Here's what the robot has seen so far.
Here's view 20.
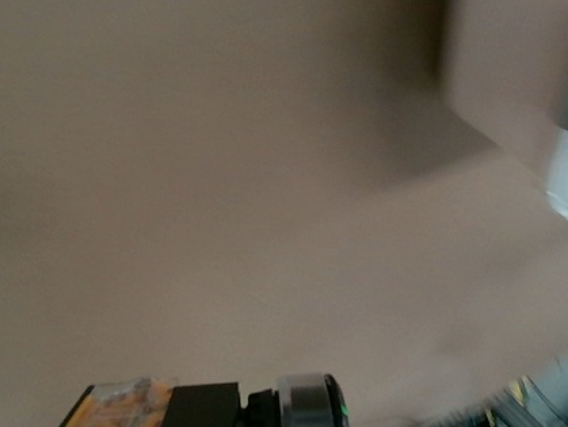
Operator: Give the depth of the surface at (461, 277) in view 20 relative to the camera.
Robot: 63.7 centimetres.
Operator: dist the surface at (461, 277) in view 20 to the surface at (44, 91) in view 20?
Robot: 50.8 centimetres.
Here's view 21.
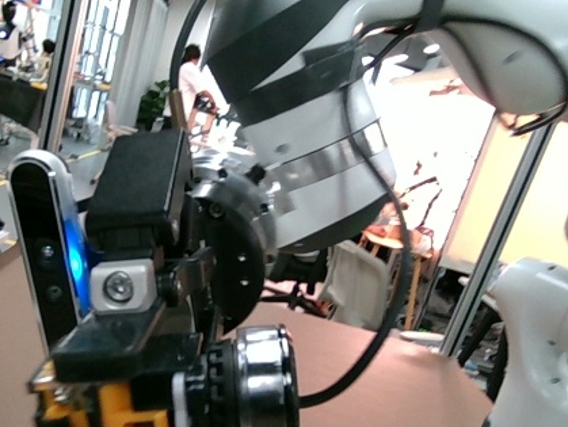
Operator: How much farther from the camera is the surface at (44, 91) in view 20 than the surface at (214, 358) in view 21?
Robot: 13.9 centimetres.
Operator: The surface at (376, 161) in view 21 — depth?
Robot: 37.3 centimetres.
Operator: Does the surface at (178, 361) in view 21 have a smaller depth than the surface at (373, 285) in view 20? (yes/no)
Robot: Yes.
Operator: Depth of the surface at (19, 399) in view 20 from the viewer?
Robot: 40.0 centimetres.
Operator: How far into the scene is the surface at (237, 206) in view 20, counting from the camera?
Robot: 41.1 centimetres.
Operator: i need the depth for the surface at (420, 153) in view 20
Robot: 48.4 centimetres.
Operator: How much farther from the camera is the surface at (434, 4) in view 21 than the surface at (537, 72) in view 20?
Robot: 8.0 centimetres.
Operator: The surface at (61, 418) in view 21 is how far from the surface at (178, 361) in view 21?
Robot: 3.5 centimetres.
